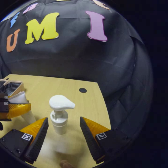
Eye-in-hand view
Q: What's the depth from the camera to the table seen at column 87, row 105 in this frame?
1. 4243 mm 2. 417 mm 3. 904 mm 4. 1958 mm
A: 2
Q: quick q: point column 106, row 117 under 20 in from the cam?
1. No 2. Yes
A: 2
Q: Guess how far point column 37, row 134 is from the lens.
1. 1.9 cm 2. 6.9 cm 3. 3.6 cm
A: 2
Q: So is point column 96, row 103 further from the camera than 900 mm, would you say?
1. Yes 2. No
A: 2
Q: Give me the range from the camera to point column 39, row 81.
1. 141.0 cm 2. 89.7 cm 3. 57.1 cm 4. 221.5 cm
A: 3
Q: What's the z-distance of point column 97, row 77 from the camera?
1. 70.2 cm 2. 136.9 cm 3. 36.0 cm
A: 1
